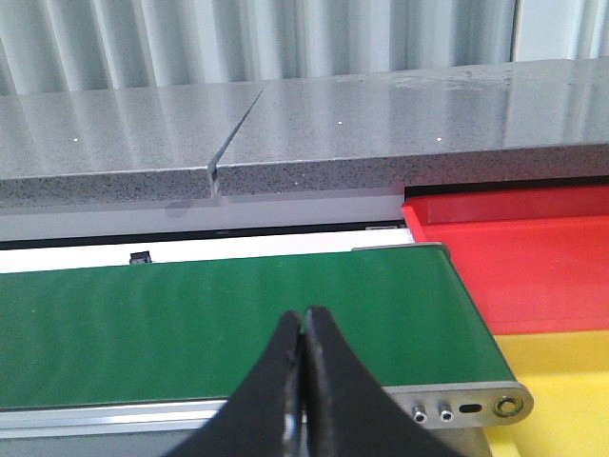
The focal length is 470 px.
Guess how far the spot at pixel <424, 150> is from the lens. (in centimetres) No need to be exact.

53 centimetres

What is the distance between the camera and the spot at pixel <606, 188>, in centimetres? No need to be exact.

53 centimetres

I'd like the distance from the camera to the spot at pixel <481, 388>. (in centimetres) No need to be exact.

25 centimetres

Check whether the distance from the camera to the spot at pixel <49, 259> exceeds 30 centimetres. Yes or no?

Yes

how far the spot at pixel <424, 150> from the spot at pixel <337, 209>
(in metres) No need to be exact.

0.12 metres

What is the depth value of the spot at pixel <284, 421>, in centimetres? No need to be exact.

7 centimetres

